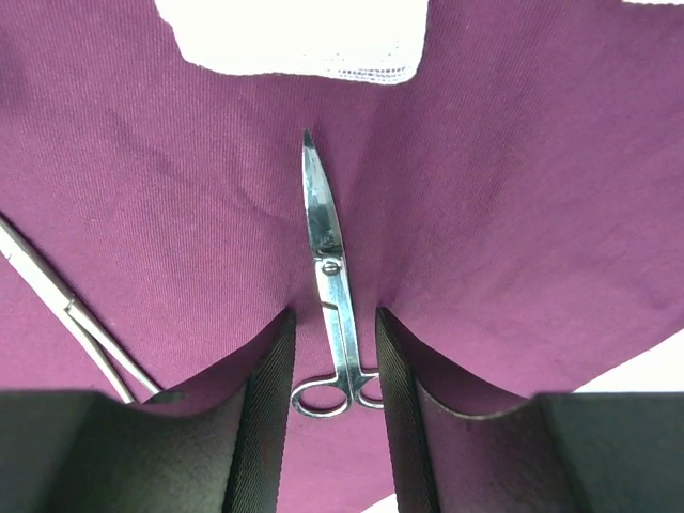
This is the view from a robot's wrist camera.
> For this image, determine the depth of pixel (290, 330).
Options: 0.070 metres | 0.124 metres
0.124 metres
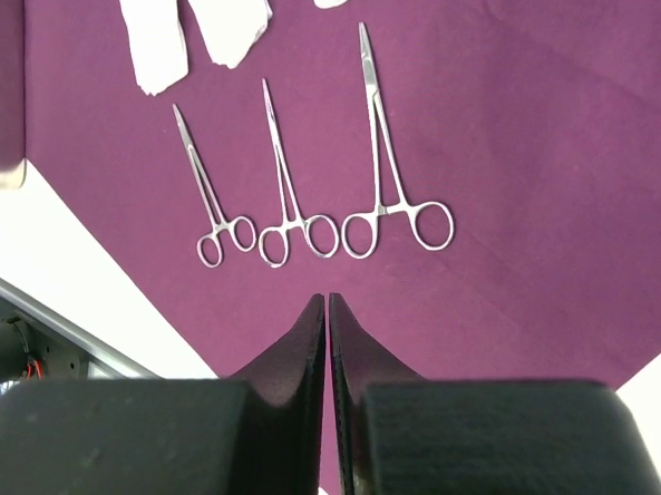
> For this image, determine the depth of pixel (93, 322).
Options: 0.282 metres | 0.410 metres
0.410 metres
